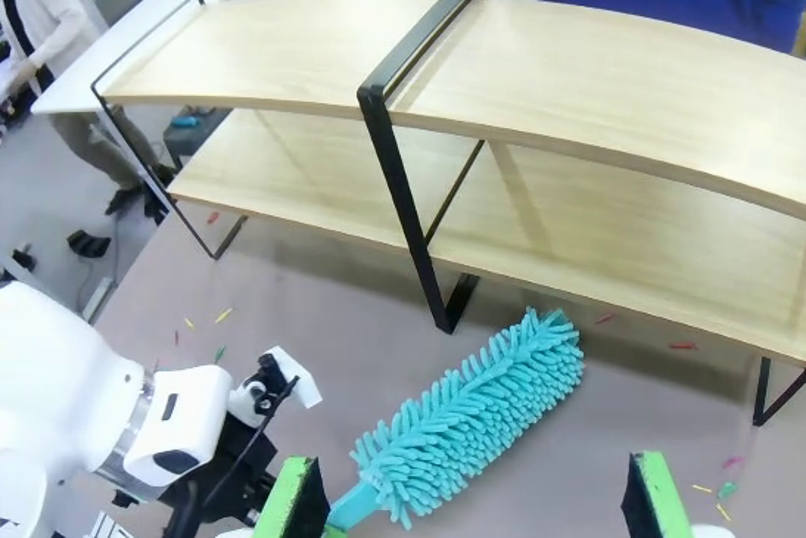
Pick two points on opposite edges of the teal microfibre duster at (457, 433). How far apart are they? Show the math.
Actual size ≈ 9.6 cm
Opposite edges: (425, 392), (484, 467)
Size in the image = √((484 − 425)² + (467 − 392)²) = 95 px
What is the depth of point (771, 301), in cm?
45.1
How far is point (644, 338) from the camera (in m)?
0.62
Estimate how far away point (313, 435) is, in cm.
62.0
